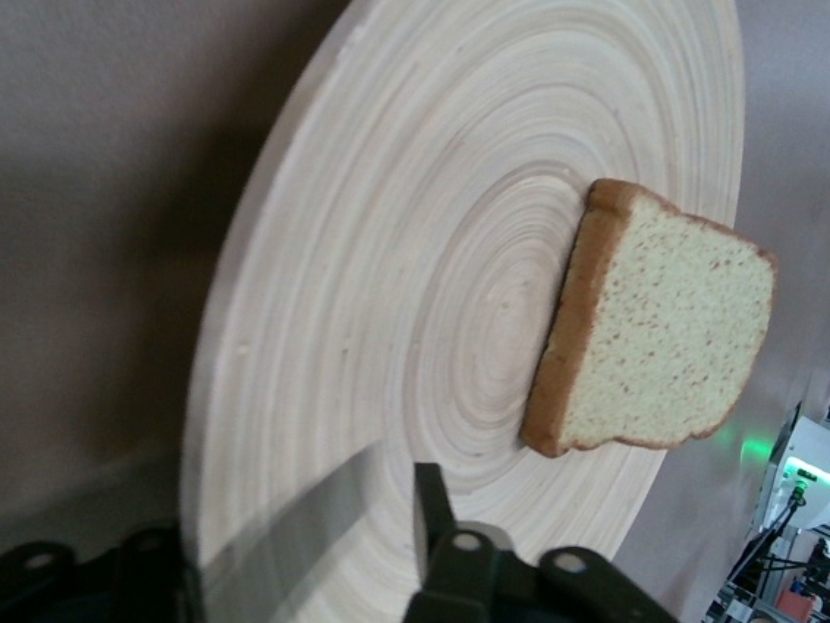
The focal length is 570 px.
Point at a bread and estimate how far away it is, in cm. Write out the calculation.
Location: (662, 315)
Edge pixels: (624, 441), (691, 216)
Apparent size = √((691 - 624)² + (441 - 216)²) = 235 px
Actual size ≈ 10.3 cm
Depth = focal length · actual size / apparent size = 570 · 10.3 / 235 = 25.0 cm
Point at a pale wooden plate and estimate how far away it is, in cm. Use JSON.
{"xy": [522, 59], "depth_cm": 16.4}
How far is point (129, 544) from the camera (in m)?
0.114
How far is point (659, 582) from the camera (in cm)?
59.9
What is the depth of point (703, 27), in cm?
21.7
